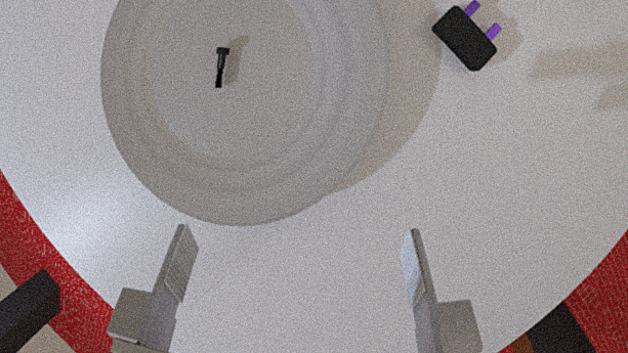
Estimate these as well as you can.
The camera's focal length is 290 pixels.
[request] Say the depth of the bolt at pixel <220, 64>. I need it in inches. Use a full sentence.
[reply] Along the camera's viewing axis, the bolt at pixel <220, 64> is 7.5 in out.
[request] Please report how much more distance separates the camera from point <360, 200> than from the charger at pixel <466, 36>. I need it in inches. Use a full sentence.
[reply] Point <360, 200> sits deeper in the scene than the charger at pixel <466, 36>, by 2.6 in.
[request] Which has the larger depth value, the plate at pixel <263, 107> or point <309, 327>? Use a full sentence.
[reply] Measured from the camera, the farther of the plate at pixel <263, 107> and point <309, 327> is point <309, 327>.
[request] Estimate the distance between the camera and point <209, 319>. I need it in inches. Tell me briefly.
[reply] Looking through the camera, point <209, 319> is about 11.6 in away.
[request] Tell me how far into the scene point <326, 245> sits, measured from the camera. I need it in inches. Tell me briefly.
[reply] The depth of point <326, 245> is 9.3 in.
[request] What is the distance between the camera and point <139, 196>, in inches? Tell me briefly.
[reply] Along the camera's viewing axis, point <139, 196> is 10.0 in out.
[request] Need to know if point <51, 184> is further from the camera than point <154, 139>.
[reply] Yes.
